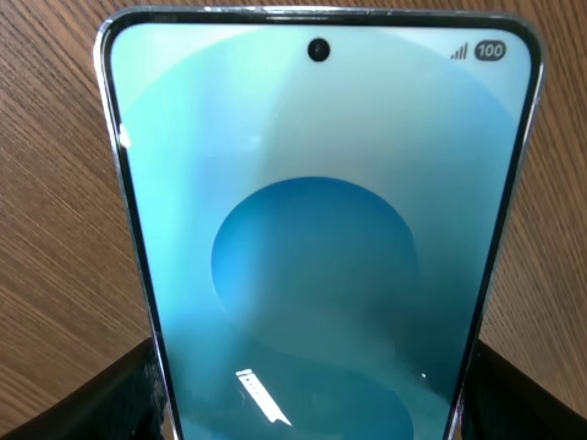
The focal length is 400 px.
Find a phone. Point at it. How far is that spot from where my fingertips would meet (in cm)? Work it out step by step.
Where the fingertips would meet: at (313, 361), depth ≈ 9.5 cm
Phone: at (318, 126), depth ≈ 6.6 cm
Ahead = object depth - fingertip depth = 6.6 - 9.5 = -2.9 cm
Right of the fingertips ≈ 0.1 cm
Down from the fingertips ≈ -4.9 cm
Total distance = sqrt(ahead^2 + right^2 + down^2) = sqrt((-2.9)^2 + 0.1^2 + (-4.9)^2) = 5.7 cm
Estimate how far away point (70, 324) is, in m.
0.170
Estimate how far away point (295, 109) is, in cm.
6.5
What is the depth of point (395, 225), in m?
0.074
